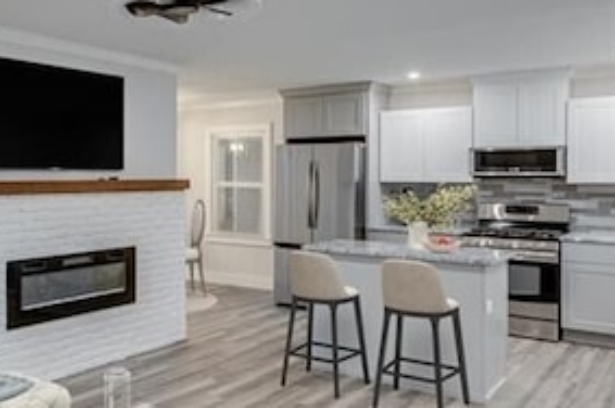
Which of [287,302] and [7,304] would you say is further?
[287,302]

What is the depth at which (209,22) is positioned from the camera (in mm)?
4163

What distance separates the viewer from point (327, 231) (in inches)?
287

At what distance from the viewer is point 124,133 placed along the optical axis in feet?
17.1

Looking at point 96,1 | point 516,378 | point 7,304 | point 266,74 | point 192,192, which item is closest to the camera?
point 96,1

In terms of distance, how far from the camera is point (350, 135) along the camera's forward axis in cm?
734

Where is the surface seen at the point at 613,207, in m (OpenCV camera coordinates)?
(2.69, 0.01, 6.89)

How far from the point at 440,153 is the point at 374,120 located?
2.40 feet

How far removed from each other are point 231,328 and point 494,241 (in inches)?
99.6

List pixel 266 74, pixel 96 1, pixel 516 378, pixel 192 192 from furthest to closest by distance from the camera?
pixel 192 192 > pixel 266 74 > pixel 516 378 > pixel 96 1

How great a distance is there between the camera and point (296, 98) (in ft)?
24.9

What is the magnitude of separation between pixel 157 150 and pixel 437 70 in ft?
9.04

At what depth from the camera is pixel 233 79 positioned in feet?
21.8

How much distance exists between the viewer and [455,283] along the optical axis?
4.73 metres

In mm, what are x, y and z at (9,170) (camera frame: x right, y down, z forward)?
(-2004, -224, 4217)

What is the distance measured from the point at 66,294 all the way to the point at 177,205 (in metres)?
1.39

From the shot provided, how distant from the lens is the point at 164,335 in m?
5.57

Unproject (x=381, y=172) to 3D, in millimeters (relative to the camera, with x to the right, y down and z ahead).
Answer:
(725, -344, 7446)

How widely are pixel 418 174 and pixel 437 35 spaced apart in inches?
98.4

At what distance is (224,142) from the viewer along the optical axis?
8.75 metres

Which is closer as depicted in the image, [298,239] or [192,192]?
[298,239]

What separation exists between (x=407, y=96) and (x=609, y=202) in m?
2.15
